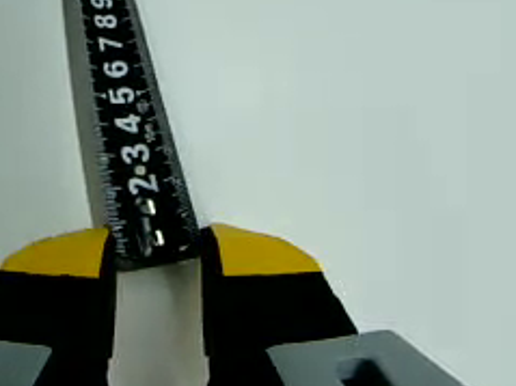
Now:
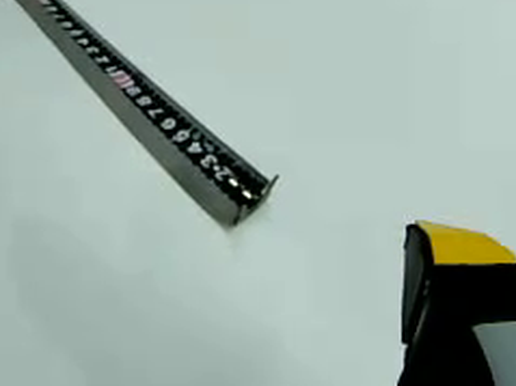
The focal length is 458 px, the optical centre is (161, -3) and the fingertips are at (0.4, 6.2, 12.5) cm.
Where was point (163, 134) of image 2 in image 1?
[90, 56]
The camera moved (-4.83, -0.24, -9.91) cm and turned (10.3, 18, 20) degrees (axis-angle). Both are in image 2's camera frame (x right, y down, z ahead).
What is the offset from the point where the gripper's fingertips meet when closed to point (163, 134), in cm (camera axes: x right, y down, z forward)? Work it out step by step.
In image 1: (90, 56)
Lens distortion: small
Corrected for the turn = (90, 56) rotated by (-10.3, -18, -20) degrees = (-30, 204)
Shift in x = -30 - 163 = -193 px
Pixels from centre = -30 - 161 = -191 px
Depth = (focal length · move right - pixels from centre · move ahead) / shift = (458 · (-4.83) - (-191) · (-9.91)) / (-193) = (-2212.14 - 1892.81) / (-193) = -4104.95 / (-193) = 21.3 cm
Right of the camera ≈ 0.1 cm
Down from the camera ≈ 6.6 cm
Offset = (right, down, depth) - fingertips = (0.1, 6.6, 21.3) - (0.4, 6.2, 12.5) = (-0.3, 0.4, 8.8) cm
Between the fingers? no
